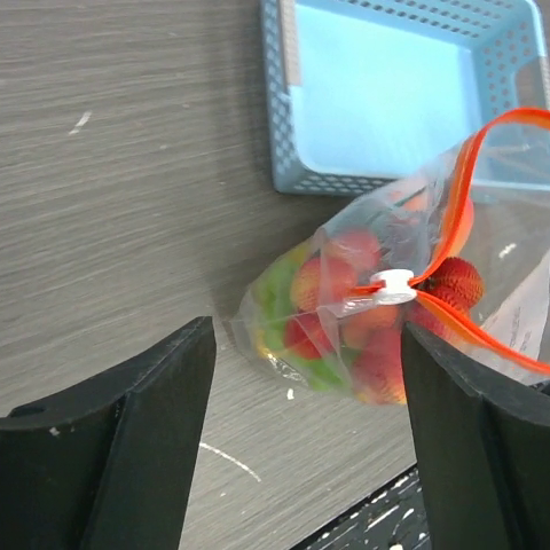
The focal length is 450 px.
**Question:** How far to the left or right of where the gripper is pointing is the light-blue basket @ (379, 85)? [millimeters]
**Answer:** 70 millimeters to the right.

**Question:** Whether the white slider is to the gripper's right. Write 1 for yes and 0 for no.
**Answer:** 1

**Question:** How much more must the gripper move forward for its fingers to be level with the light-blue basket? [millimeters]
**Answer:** ~366 millimeters.

